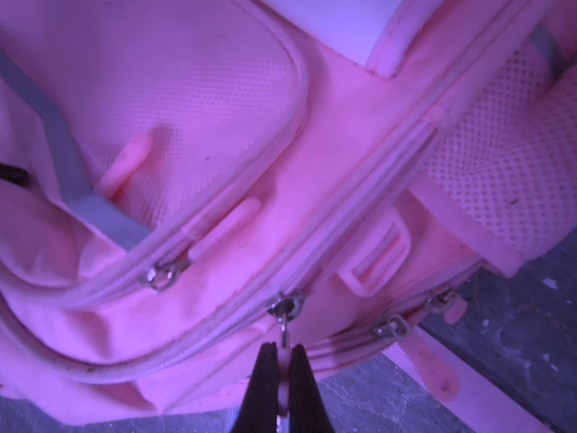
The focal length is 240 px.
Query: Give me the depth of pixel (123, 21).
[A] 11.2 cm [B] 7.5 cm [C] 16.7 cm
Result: A
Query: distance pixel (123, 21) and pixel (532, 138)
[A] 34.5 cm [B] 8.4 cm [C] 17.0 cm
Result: C
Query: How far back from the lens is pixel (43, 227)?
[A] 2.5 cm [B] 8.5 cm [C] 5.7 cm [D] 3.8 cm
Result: B
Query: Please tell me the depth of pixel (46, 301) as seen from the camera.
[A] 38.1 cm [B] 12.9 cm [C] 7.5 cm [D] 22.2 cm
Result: C
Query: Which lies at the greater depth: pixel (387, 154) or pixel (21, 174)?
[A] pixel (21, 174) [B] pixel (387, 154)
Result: A
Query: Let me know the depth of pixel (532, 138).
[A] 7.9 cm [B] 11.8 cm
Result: A
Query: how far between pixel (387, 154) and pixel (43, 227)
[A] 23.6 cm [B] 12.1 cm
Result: B
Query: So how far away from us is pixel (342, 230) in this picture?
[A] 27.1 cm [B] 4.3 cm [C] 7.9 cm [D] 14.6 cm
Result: C
